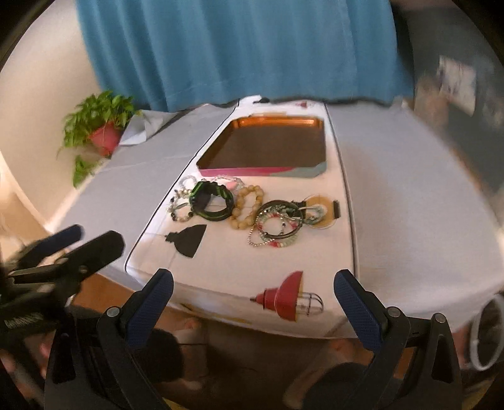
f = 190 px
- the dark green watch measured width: 7 cm.
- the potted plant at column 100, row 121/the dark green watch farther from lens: The potted plant.
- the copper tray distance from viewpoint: 40 cm.
